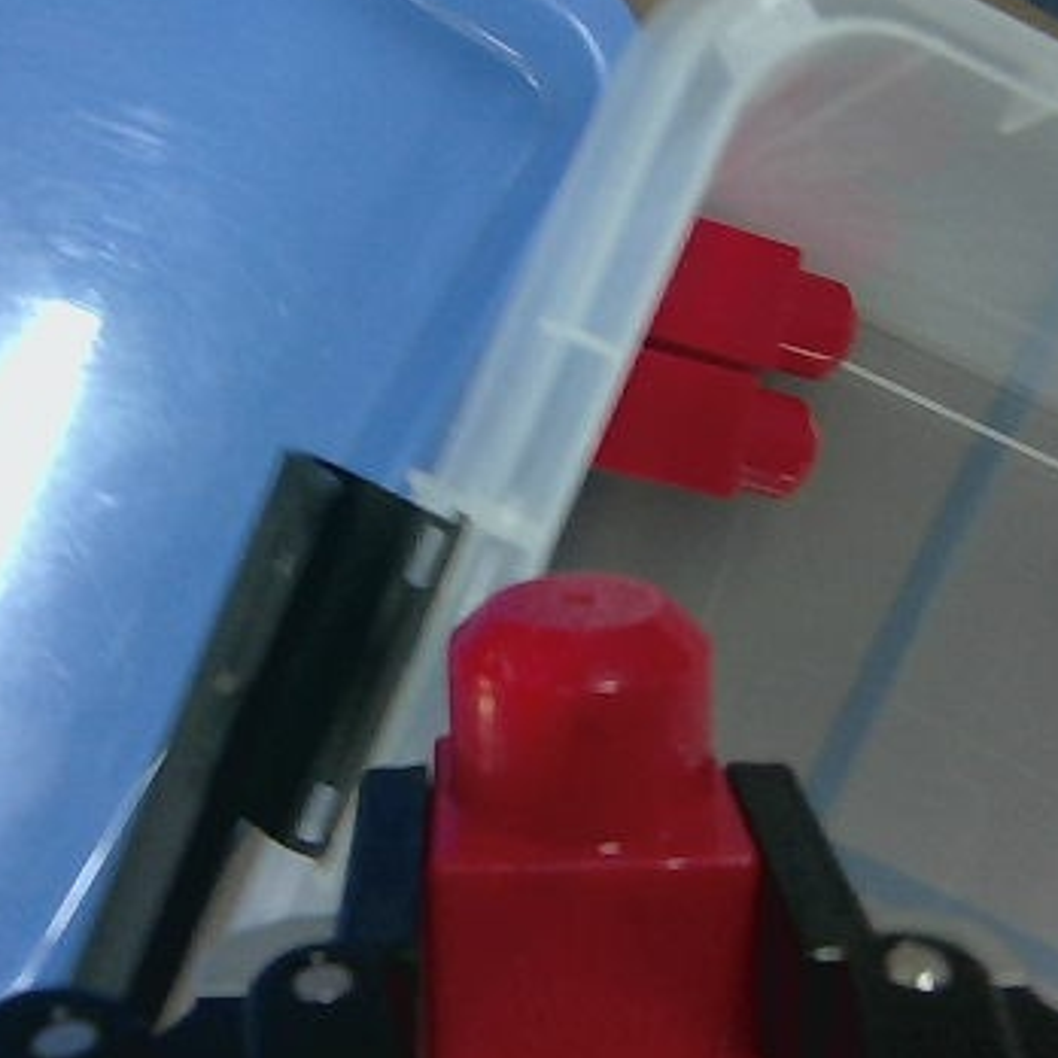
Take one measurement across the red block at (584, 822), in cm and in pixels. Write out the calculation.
Actual size ≈ 3.1 cm
Endpoints: (430, 822), (743, 822)
Size in pixels = 743 - 430 = 313 px
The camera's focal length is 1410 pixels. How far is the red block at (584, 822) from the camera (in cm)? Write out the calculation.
Depth = focal length · actual size / size in pixels = 1410 · 3.1 / 313 = 14.0 cm
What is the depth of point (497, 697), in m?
0.143
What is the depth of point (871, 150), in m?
0.285
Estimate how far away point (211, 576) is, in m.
0.371
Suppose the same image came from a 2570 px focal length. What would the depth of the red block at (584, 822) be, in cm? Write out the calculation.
Depth = focal length · actual size / size in pixels = 2570 · 3.1 / 313 = 25.5 cm
